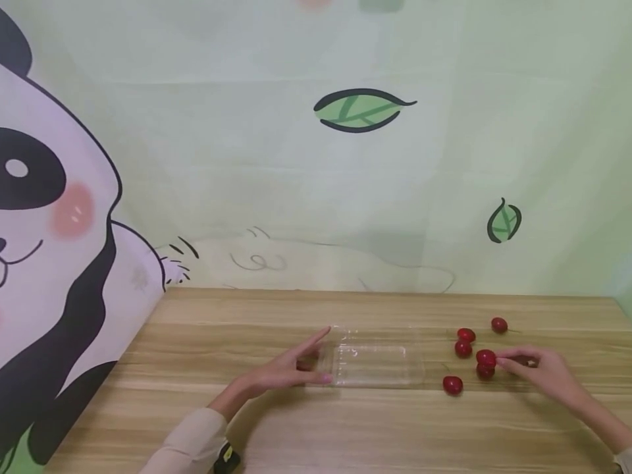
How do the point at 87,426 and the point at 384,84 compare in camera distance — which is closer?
the point at 384,84

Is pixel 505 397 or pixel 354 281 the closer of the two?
pixel 505 397

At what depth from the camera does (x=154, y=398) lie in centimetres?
61.8

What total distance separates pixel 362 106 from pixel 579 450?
2.042 feet

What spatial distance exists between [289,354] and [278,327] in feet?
0.49

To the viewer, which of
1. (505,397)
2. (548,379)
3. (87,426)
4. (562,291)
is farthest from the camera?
(562,291)

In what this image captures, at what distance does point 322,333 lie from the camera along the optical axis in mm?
626

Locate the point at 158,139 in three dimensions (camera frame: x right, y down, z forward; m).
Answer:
(-0.236, -0.164, 0.556)

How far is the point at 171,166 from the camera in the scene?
0.59 metres

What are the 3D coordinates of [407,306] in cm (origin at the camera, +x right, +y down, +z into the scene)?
(20.2, 16.9, 72.8)

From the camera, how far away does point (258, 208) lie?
24.53 inches

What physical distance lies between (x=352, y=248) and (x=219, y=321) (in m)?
0.33

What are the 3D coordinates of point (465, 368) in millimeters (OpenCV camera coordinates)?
(271, 266, 587)

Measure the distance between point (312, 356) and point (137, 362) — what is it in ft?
1.06

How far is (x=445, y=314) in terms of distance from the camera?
69.7cm

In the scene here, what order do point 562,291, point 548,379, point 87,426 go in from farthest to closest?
point 562,291 > point 87,426 > point 548,379

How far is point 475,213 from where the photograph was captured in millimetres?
573

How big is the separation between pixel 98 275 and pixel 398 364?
21.47 inches

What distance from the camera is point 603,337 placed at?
0.60 metres

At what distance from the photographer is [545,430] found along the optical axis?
471 millimetres

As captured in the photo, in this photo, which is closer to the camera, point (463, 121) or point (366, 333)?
point (463, 121)

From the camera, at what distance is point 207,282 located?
81.5 cm

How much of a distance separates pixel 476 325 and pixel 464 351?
89 mm
